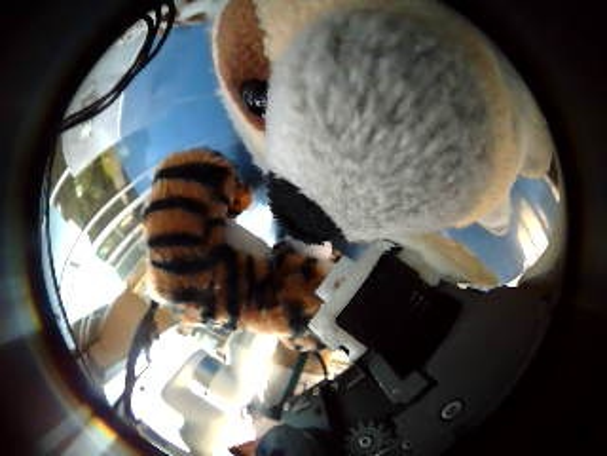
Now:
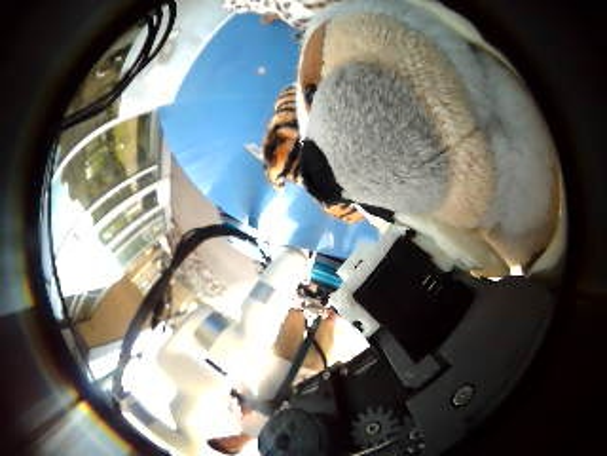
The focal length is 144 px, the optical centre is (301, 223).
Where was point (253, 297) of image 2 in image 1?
[238, 343]
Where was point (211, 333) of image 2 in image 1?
[209, 374]
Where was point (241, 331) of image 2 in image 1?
[233, 373]
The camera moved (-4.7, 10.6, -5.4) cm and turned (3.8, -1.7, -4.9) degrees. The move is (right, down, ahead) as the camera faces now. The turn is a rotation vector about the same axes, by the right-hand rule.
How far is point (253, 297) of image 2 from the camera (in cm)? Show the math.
Match in image 1: (238, 343)
Lens distortion: too large to triangulate
Depth by eye: about 28.3 cm
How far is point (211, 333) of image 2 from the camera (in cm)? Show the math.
Match in image 1: (209, 374)
Lens distortion: too large to triangulate
Depth by eye: about 21.1 cm
